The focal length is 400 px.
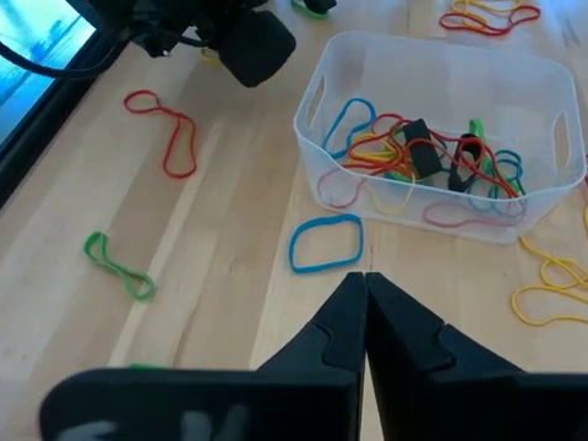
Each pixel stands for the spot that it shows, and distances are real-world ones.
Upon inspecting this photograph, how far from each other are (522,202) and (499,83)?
142 millimetres

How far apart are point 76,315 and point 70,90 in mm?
249

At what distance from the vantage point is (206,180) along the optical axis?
14.09 inches

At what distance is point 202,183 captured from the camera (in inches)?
14.03

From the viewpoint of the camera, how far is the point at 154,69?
456mm

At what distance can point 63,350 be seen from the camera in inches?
11.04

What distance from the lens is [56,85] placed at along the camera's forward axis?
0.420 metres

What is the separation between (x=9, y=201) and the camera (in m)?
0.360

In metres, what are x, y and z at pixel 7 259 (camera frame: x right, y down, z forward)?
(-0.221, 0.030, 0.326)

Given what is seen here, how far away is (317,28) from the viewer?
485 millimetres

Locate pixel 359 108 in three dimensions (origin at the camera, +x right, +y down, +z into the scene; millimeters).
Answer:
(67, -112, 395)

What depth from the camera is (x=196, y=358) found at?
10.59 inches

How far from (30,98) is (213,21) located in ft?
0.706

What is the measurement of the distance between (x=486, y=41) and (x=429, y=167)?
9.63 inches

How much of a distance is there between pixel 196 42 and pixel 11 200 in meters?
0.209

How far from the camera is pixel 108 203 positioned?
0.350m

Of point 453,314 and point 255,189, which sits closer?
point 453,314

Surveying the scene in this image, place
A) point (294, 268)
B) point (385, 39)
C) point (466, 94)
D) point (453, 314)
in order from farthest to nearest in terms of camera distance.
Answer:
point (466, 94), point (385, 39), point (294, 268), point (453, 314)

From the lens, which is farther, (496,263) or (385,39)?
(385,39)

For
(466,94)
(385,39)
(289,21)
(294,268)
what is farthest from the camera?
(289,21)

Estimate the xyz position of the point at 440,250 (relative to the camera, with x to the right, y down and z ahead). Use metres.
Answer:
(0.114, 0.023, 0.300)

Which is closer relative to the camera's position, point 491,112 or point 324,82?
point 324,82

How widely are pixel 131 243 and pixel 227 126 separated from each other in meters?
0.144
